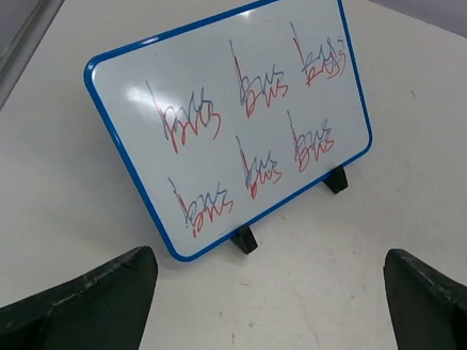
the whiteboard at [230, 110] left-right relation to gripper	Left
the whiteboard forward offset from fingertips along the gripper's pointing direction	10.5 inches
